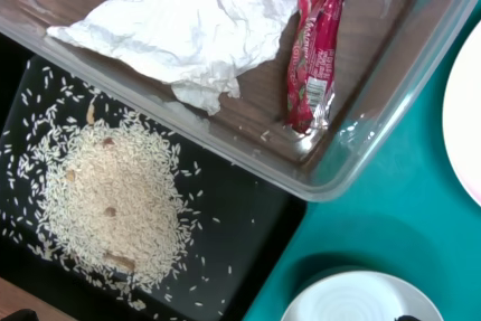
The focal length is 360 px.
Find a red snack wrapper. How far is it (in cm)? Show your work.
Position in the image: (311, 67)
Edge pixels: (289, 63), (333, 67)
Size in the image = √((333 − 289)² + (67 − 63)²) = 44 px
Real size ≈ 3.0 cm
Depth = focal length × real size ÷ size in the image = 360 × 3.0 ÷ 44 = 24.5 cm
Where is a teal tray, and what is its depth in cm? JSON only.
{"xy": [406, 227], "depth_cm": 29.1}
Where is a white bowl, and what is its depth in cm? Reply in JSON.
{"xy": [341, 314], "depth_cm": 30.4}
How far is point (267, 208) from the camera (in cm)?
30.3
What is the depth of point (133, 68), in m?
0.262
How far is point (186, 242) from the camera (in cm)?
31.5
